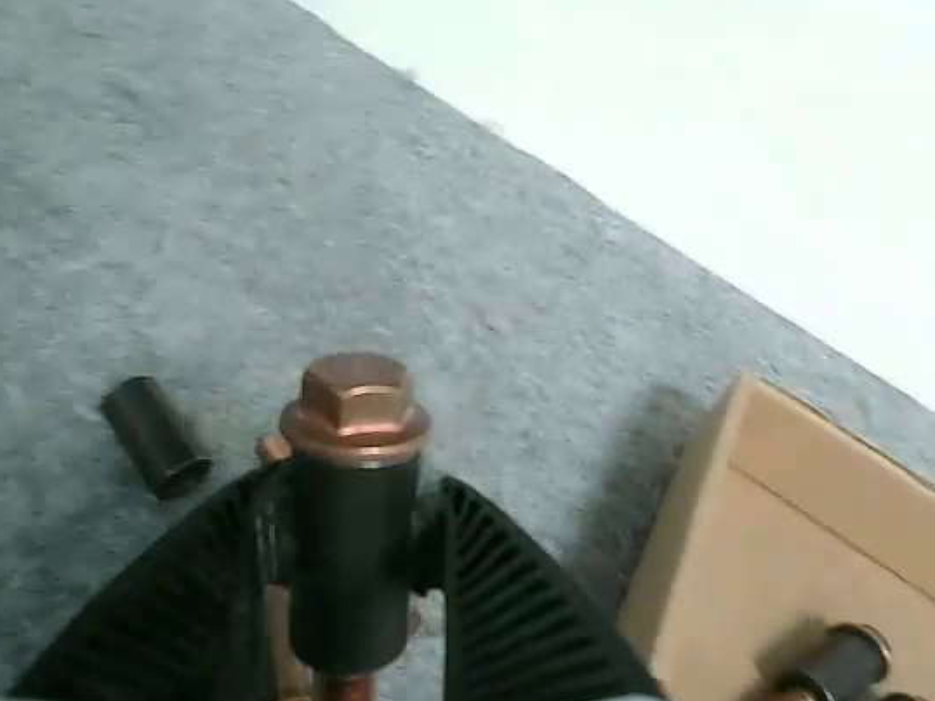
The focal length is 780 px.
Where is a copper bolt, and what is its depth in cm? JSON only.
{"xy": [353, 416], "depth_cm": 10.8}
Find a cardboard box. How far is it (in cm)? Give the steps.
Pixel: (789, 531)
Edges: (776, 388), (776, 674)
Apparent span = 674 − 388 = 286 px
True span ≈ 10.1 cm
Distance = focal length × true span / apparent span = 780 × 10.1 / 286 = 27.5 cm
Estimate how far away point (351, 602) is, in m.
0.115
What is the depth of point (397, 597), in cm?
11.9
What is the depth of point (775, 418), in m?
0.302
